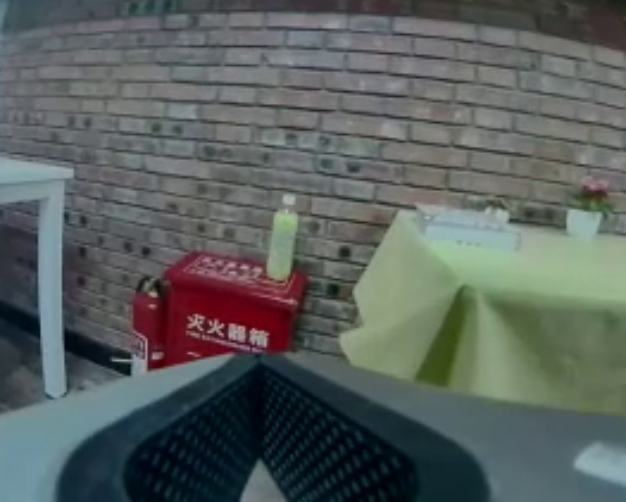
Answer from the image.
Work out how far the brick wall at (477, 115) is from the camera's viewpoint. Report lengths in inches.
About 35.2in
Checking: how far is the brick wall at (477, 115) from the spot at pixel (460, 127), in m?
About 0.057m
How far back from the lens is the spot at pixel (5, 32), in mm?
About 948mm
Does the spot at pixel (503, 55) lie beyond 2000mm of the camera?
No
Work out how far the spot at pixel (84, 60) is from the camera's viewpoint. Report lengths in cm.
About 95.1cm
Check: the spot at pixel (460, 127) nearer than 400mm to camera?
No
